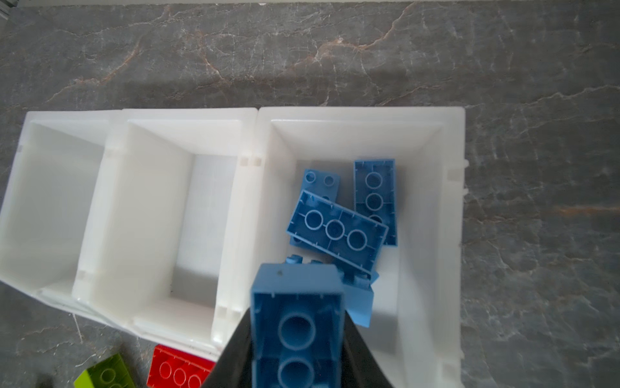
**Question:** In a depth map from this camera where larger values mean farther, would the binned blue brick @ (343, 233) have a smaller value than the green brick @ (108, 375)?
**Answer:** yes

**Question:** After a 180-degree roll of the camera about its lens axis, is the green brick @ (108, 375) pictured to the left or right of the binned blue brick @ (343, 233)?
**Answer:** right

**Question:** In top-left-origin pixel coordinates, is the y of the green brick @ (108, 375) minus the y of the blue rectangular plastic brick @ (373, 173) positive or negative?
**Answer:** positive

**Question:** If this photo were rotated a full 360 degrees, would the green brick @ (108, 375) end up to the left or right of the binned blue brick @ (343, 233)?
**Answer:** left

